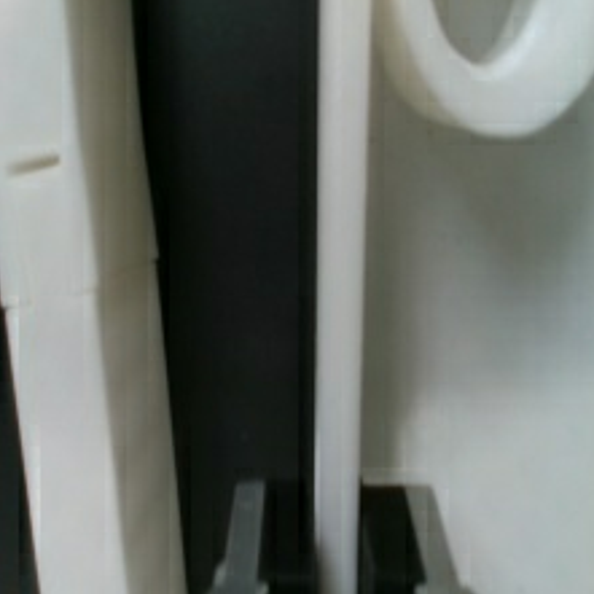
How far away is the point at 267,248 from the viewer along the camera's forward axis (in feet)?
0.366

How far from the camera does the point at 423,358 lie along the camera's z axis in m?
0.083

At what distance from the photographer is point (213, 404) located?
0.382 ft

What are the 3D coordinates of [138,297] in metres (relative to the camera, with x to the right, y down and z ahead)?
(-0.038, 0.000, 0.104)

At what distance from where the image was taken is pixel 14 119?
0.282ft

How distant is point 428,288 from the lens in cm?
8.2

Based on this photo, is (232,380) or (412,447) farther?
(232,380)

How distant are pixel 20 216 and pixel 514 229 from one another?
0.098 meters

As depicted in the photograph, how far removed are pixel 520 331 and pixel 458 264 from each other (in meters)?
0.014

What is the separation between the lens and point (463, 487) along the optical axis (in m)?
0.084

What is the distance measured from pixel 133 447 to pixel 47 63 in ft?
0.160

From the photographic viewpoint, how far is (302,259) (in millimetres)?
111

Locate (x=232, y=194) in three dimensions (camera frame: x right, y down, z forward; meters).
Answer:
(-0.017, -0.015, 0.111)

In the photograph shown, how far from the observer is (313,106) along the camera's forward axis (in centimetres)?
10.7

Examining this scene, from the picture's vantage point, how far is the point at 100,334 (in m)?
0.089

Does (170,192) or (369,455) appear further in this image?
(170,192)

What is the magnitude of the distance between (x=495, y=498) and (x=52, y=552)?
93 mm

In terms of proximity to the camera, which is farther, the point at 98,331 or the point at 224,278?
the point at 224,278

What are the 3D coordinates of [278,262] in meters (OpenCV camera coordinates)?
(-0.005, -0.005, 0.112)
